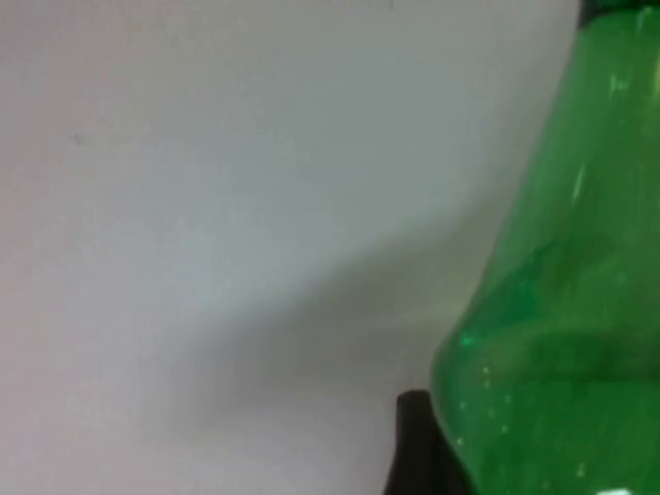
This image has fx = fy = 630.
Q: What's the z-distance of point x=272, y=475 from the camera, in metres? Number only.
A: 0.120
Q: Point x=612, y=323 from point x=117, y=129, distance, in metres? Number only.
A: 0.086
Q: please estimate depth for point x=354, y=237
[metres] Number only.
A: 0.110
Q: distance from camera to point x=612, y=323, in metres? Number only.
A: 0.100
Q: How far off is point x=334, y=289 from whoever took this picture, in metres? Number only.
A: 0.112
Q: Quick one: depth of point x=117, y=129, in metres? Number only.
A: 0.105
